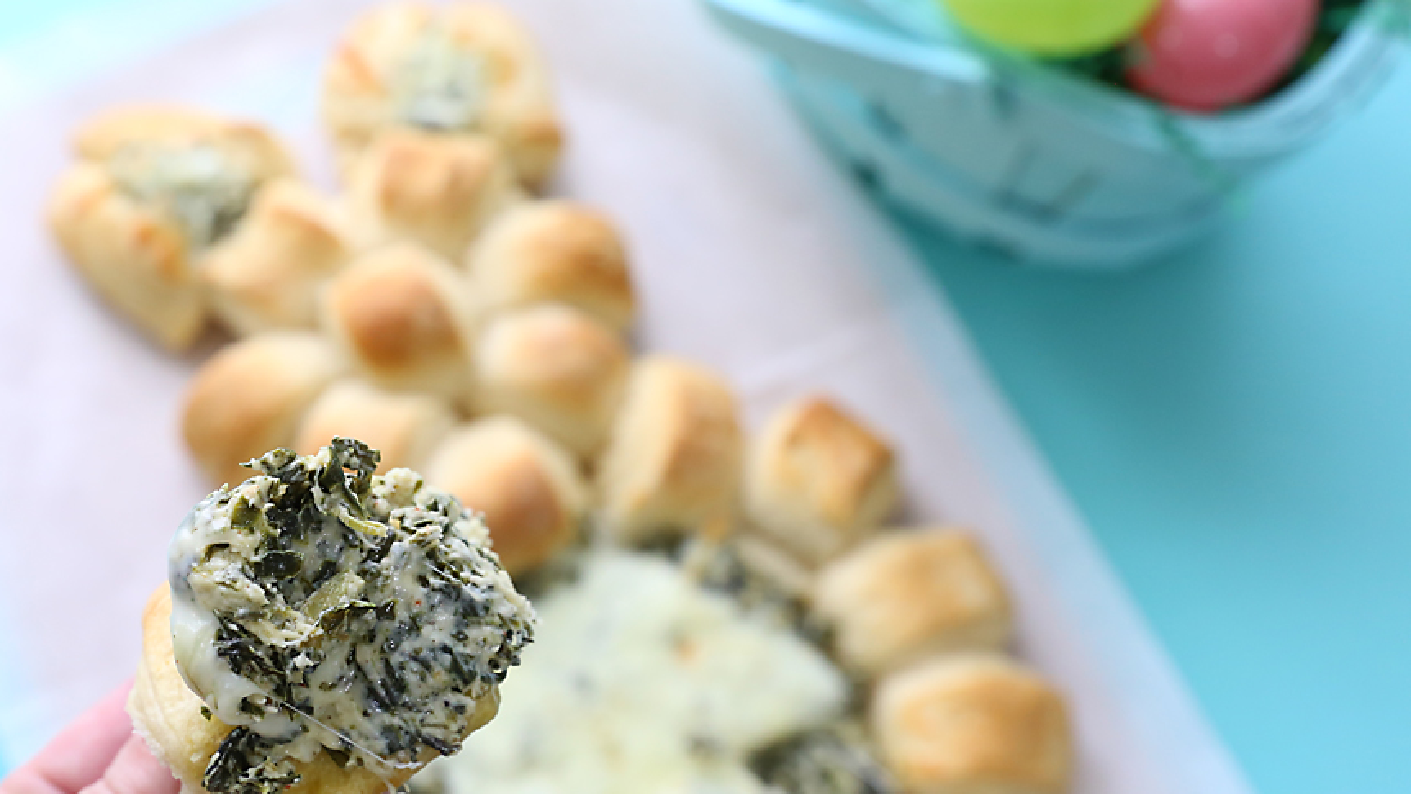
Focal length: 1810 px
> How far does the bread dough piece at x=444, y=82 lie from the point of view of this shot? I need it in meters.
I'd say 0.481 m.
